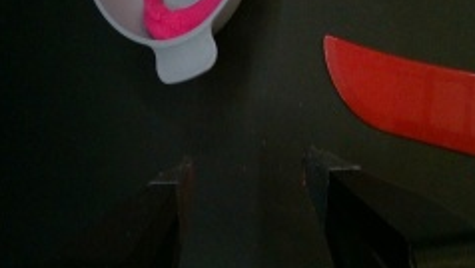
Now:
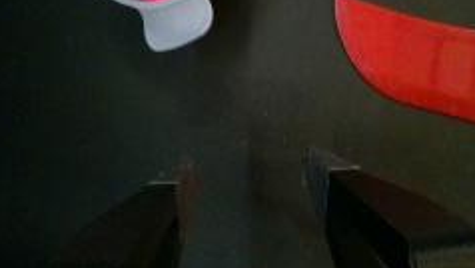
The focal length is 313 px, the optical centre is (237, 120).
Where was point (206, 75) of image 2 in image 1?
[210, 107]
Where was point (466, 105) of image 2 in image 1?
[442, 132]
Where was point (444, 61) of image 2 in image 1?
[421, 94]
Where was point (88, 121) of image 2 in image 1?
[100, 149]
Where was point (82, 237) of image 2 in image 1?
on the gripper
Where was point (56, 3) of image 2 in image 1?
[74, 42]
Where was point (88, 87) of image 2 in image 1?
[101, 118]
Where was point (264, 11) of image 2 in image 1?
[262, 50]
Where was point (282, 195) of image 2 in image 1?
[279, 217]
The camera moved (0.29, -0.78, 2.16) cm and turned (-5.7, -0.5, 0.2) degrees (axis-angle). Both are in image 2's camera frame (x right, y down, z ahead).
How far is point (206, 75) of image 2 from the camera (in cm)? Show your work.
Match in image 1: (210, 107)
Lens distortion: small, but non-square pixels can throw off triangulation
Depth: about 22.5 cm
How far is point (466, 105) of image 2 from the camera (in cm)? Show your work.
Match in image 1: (442, 132)
Lens distortion: small
Corrected for the turn = (442, 132) rotated by (5.7, 0.5, -0.2) degrees = (446, 100)
Parallax in x = 446 - 466 = -20 px
Pixels from centre = 446 - 237 = 209 px
Depth = (focal length * move right - pixels from centre * move ahead) / parallax = (313 * 0.29 - 209 * 2.16) / (-20) = (90.77 - 451.44) / (-20) = -360.67 / (-20) = 18.0 cm
